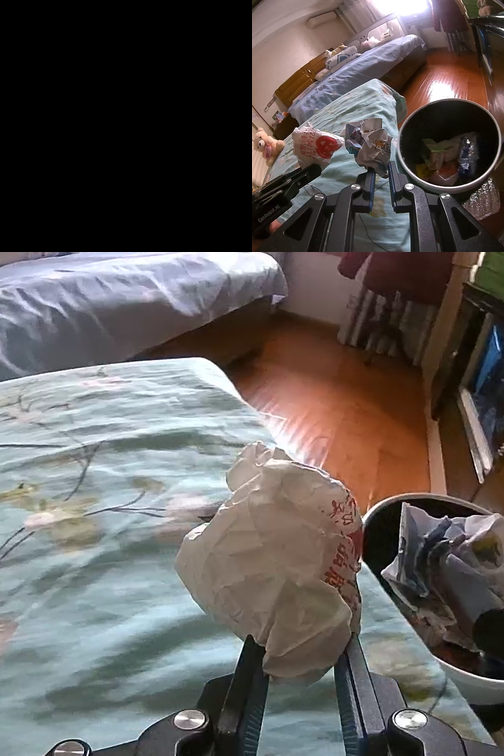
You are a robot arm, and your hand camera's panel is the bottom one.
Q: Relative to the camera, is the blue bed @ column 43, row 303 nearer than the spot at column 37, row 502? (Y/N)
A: N
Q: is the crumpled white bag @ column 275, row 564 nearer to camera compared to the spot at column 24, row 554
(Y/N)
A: Y
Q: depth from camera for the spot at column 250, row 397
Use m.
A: 1.514
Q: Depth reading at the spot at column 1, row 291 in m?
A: 0.526
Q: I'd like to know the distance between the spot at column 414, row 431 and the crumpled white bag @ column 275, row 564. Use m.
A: 1.579
